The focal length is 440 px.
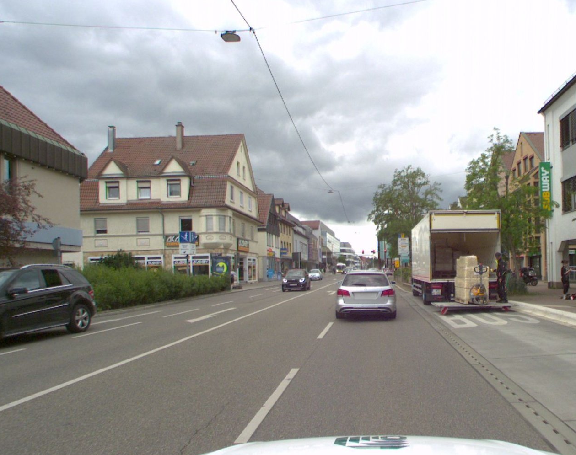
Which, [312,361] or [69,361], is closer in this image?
[312,361]

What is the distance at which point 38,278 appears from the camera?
44.2ft

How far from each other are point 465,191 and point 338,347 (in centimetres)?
1569

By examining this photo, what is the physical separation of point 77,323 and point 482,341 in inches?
394

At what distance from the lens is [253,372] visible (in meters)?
6.54

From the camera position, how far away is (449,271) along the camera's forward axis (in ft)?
60.0

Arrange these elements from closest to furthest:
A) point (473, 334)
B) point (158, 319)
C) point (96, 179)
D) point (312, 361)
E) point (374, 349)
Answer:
point (312, 361) → point (374, 349) → point (473, 334) → point (158, 319) → point (96, 179)

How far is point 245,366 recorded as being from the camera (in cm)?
698

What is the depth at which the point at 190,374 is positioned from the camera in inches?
259

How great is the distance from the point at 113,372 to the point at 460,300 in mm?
10841

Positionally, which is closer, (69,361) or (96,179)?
(69,361)

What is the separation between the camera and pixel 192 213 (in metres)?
41.9

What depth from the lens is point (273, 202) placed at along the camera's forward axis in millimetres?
62316

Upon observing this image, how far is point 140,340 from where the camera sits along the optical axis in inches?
392

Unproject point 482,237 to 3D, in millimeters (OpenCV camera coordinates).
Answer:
(8118, 372, 17356)

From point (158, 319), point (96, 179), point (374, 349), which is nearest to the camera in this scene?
point (374, 349)

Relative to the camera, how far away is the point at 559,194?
22468 mm

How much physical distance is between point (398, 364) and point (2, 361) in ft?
22.1

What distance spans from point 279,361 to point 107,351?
140 inches

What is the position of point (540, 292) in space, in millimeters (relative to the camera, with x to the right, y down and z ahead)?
(12778, 3206, 20438)

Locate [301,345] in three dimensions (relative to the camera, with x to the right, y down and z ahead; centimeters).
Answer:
(33, 232, 876)

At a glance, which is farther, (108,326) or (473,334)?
(108,326)

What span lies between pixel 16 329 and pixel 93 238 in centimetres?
3475
